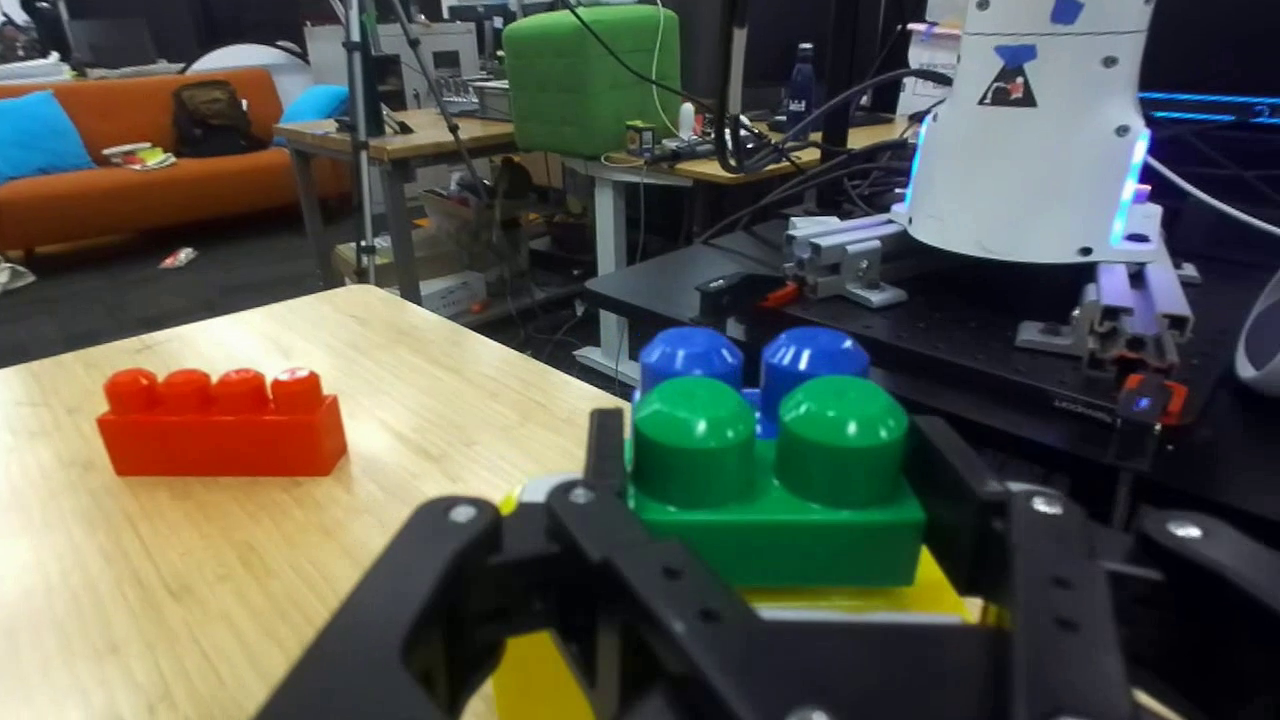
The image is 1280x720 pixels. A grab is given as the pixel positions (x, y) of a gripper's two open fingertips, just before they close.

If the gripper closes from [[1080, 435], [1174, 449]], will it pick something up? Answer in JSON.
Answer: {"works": true}

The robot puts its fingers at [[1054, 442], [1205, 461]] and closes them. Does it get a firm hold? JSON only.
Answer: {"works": true}

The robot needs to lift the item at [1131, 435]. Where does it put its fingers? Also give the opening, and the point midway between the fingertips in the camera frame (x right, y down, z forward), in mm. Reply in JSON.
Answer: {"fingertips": [[1085, 429], [1174, 449]], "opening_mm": 39, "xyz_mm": [251, 39, 376]}

